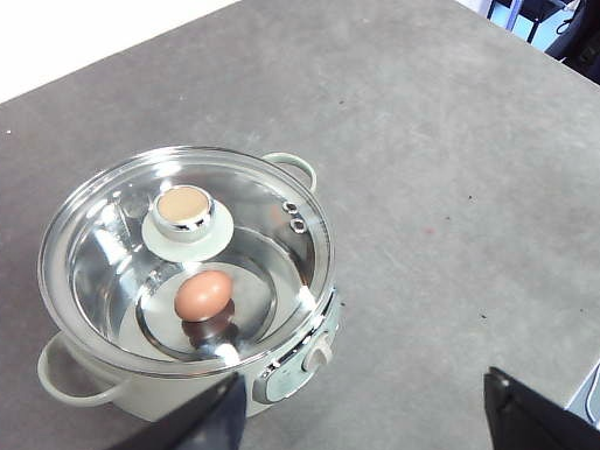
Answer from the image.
To line the gripper up with the brown egg at <202, 295>, it needs to move 6 in left.
The gap between the jaw tips and the lid at <100, 250> is about 17 in.
The pot at <288, 371> has a depth from the camera of 17 in.
The brown egg at <202, 295> has a depth from the camera of 19 in.
From the hand's current position, the pot at <288, 371> is to the left.
